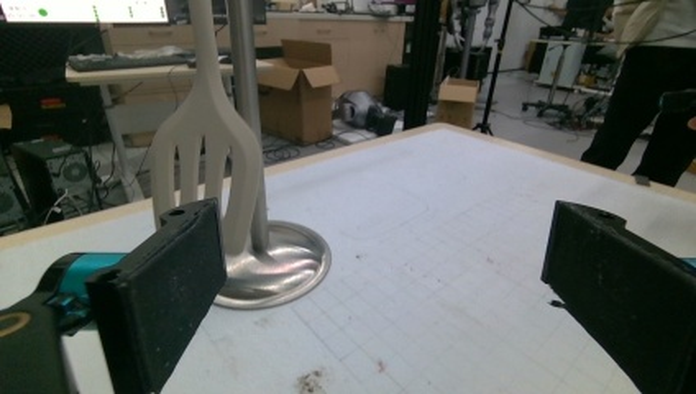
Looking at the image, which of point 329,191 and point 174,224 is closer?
point 174,224

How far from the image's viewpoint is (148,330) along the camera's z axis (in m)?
0.057

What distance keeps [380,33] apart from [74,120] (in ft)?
8.176

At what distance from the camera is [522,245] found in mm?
424

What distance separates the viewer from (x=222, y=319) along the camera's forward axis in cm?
30.8

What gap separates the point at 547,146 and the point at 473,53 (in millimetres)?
1590

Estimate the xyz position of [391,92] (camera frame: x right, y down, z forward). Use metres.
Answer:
(0.406, -0.981, 3.355)

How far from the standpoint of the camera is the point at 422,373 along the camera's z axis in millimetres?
268

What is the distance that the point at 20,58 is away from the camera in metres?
1.975

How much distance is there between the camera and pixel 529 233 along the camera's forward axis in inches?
17.57

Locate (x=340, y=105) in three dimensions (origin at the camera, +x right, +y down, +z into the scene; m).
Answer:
(-0.061, -0.711, 2.786)

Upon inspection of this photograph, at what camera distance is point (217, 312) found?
0.314 m

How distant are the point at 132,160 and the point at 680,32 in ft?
8.593

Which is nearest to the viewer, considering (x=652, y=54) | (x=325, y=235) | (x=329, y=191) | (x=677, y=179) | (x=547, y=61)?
(x=325, y=235)

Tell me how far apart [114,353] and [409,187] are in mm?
515

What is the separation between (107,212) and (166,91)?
159.8cm

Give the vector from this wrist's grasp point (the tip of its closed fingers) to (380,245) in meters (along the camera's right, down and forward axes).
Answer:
(0.027, 0.049, 0.300)

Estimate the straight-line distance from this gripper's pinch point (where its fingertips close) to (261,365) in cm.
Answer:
21.1

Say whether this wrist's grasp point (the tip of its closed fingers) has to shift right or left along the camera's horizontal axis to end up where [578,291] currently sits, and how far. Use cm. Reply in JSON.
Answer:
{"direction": "right", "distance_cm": 4.3}

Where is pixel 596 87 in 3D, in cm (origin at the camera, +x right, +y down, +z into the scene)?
(280.2, -123.2, 398.7)

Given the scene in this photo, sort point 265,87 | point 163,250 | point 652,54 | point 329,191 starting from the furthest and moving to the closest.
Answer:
point 265,87, point 652,54, point 329,191, point 163,250

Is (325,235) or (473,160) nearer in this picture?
(325,235)

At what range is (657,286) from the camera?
6.0 centimetres

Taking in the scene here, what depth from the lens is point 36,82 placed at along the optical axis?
2.052m

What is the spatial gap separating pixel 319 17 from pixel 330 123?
0.895 m

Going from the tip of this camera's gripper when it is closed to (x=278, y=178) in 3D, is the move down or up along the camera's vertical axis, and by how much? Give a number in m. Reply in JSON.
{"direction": "up", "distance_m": 0.037}

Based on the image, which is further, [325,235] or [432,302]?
[325,235]
